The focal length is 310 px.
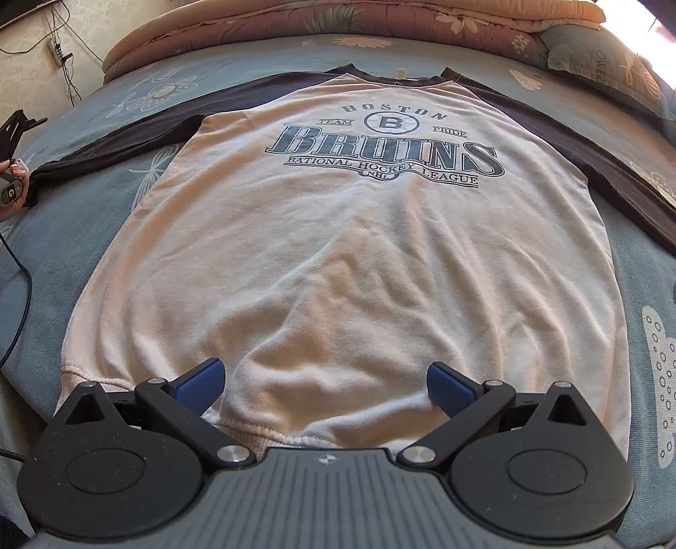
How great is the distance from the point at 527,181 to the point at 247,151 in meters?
0.27

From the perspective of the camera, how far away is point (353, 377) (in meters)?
0.16

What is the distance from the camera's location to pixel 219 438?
62 millimetres

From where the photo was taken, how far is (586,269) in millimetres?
178

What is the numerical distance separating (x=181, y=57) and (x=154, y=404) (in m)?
1.08

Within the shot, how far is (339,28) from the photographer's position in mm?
664

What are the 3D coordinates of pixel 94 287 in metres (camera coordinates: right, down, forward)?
(-0.184, -0.002, 0.200)

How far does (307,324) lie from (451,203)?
149mm

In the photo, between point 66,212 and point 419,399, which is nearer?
point 419,399

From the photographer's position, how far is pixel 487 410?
72 mm

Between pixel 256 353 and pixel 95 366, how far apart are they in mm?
121

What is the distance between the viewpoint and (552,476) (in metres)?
0.04

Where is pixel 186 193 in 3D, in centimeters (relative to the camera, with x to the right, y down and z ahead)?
(-12.5, -8.6, 25.1)

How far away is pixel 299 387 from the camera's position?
0.491ft

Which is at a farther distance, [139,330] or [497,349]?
[139,330]

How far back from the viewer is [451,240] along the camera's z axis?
0.653ft

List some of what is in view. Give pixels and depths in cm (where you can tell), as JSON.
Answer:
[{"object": "rolled pink quilt", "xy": [338, 21], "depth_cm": 64.6}, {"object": "teal bedspread", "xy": [63, 236], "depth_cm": 25.9}, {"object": "power strip", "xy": [57, 52]}, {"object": "grey-green pillow", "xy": [592, 55]}]
